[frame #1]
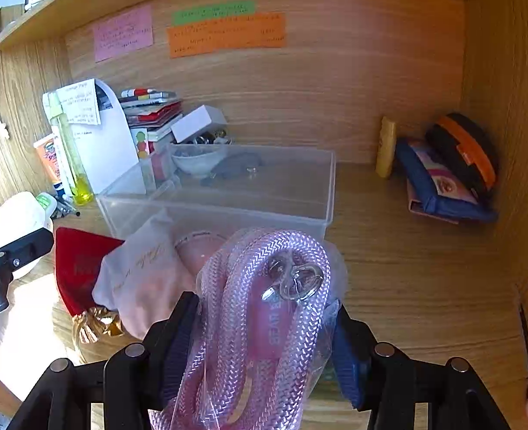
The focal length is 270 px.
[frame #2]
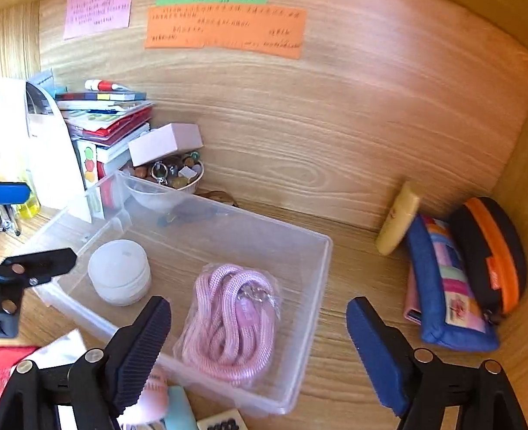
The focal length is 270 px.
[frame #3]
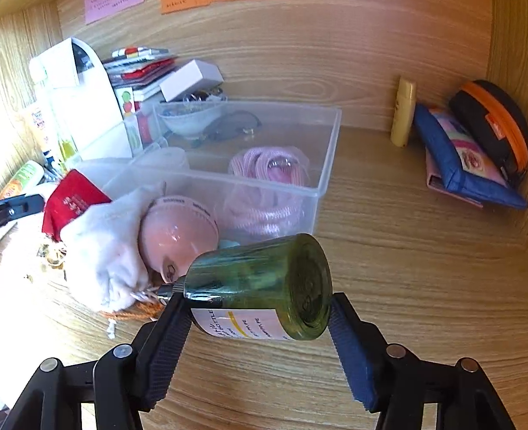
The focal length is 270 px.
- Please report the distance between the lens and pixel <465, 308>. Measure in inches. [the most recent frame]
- 6.4 inches
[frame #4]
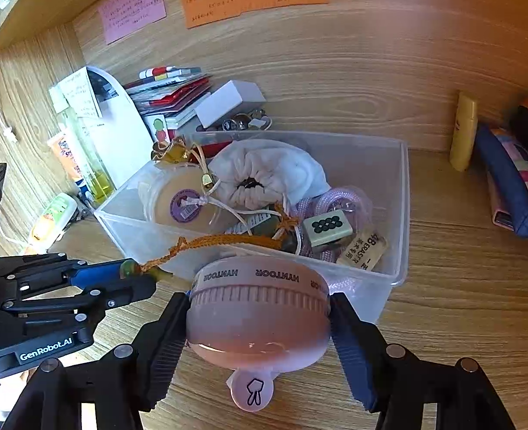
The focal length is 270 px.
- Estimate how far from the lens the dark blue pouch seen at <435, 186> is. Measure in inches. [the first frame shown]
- 11.3 inches
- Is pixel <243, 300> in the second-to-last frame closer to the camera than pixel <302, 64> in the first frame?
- yes
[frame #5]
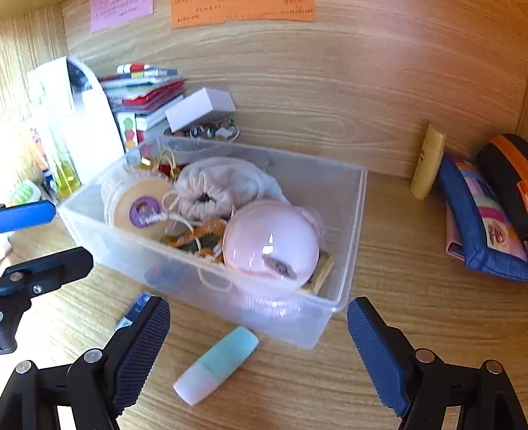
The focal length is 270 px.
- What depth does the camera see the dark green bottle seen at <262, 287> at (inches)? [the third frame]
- 3.6 inches
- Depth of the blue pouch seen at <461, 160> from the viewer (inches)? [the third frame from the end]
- 8.6 inches
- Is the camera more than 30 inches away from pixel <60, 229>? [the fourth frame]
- no
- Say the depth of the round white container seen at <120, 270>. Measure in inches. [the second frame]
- 8.9 inches
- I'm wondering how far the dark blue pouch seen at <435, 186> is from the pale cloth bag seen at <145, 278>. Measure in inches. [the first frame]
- 13.1 inches
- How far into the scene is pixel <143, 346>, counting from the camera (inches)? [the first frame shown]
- 2.8 inches
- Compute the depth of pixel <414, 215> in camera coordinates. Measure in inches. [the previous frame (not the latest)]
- 9.7 inches
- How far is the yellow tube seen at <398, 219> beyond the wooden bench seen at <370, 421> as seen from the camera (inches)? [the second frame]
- 5.3 inches
